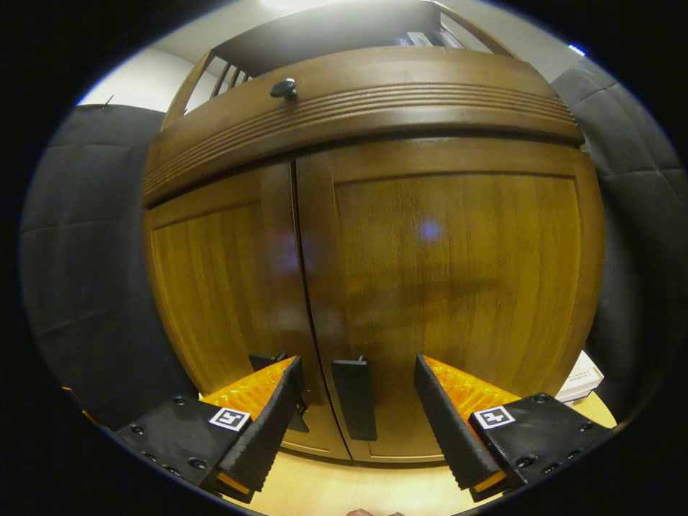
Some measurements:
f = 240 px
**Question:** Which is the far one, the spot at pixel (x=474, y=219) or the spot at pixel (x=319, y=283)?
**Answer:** spot at pixel (x=319, y=283)

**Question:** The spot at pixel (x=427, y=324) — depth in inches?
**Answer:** 6.6

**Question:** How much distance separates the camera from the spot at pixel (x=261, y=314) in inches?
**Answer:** 8.3

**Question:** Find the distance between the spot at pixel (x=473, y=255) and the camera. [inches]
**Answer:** 5.9

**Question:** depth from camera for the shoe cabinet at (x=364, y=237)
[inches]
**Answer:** 6.7

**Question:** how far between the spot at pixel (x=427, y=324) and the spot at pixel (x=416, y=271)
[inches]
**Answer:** 2.0

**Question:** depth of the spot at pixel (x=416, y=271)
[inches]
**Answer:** 6.5

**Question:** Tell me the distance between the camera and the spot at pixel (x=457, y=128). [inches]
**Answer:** 5.4

